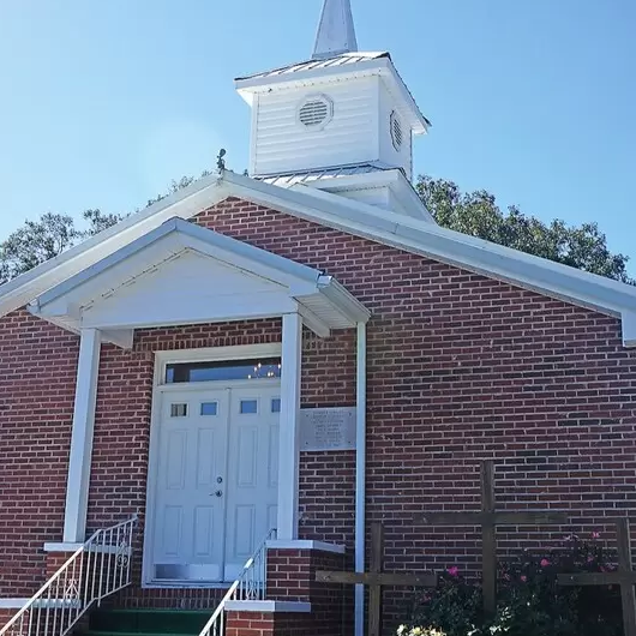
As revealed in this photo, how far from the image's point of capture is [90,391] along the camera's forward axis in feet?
34.3

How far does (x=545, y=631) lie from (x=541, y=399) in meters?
2.59

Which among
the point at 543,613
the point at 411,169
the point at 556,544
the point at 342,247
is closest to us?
the point at 543,613

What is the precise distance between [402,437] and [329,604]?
1.77 m

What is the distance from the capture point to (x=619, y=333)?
9394 mm

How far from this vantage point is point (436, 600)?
807 cm

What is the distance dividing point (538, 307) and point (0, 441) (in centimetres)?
604

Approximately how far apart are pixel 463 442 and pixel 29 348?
16.8 feet

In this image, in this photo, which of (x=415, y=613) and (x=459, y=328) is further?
(x=459, y=328)

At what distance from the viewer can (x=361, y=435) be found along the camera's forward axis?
994cm

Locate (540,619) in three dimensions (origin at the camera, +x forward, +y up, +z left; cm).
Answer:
(753, -225, -166)

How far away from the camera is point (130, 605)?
10003 mm

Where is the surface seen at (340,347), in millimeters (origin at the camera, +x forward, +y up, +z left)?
(10400, -302, -227)

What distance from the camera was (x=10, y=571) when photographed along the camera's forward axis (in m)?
10.7

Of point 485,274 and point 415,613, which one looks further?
point 485,274

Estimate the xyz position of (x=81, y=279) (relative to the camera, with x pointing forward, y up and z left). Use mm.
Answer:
(10278, 396, 2410)

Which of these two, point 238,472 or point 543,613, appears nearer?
point 543,613

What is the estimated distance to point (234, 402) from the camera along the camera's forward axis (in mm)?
10848

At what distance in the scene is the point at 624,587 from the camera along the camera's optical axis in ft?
25.7

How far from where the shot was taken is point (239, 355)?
11.0m

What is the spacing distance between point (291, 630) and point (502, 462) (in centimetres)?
261

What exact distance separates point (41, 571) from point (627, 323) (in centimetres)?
643

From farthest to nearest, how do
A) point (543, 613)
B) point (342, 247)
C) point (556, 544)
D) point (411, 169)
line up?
point (411, 169) → point (342, 247) → point (556, 544) → point (543, 613)
